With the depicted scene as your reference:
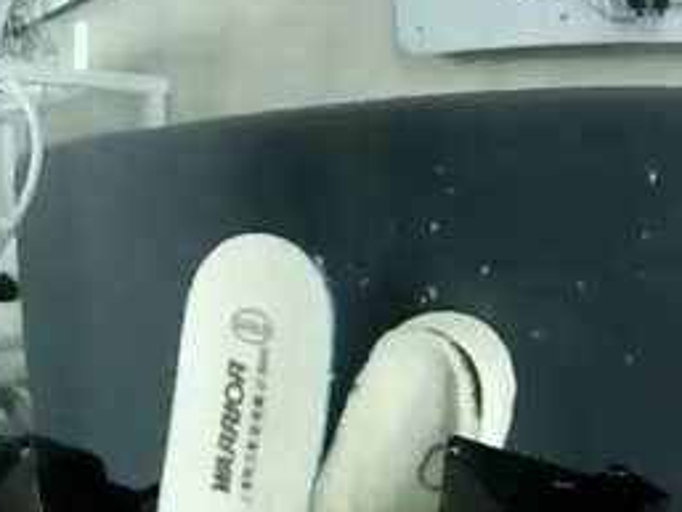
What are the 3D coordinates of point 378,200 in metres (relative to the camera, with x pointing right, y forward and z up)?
(0.022, 0.331, 0.033)

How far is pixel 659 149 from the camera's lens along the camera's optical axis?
238mm

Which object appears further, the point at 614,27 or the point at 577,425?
the point at 614,27

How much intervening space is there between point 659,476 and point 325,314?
209 millimetres

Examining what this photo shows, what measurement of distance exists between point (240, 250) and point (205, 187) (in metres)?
0.235

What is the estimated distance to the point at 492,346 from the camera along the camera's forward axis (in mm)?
285

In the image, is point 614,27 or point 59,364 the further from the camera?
point 614,27

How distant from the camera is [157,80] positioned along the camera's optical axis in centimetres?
149.8

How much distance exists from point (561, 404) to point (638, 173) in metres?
0.123

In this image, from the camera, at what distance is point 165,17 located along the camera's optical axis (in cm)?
149.9

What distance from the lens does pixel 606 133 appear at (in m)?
0.252

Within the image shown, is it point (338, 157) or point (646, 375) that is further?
point (338, 157)

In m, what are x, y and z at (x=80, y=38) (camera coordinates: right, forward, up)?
(-0.915, 1.768, 0.801)

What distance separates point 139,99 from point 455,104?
4.797 feet

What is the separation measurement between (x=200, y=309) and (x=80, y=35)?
1.969 m

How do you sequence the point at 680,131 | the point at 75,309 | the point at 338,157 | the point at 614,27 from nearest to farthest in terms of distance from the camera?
the point at 680,131 < the point at 338,157 < the point at 75,309 < the point at 614,27

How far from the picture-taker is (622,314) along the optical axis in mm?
254

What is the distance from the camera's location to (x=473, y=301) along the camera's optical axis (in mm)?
301

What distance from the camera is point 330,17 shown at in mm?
1183

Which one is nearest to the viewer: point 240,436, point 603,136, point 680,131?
point 240,436

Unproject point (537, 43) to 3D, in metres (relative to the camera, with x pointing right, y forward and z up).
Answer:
(0.346, 0.871, 0.353)

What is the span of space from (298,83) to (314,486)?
1.190 meters

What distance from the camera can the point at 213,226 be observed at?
413mm
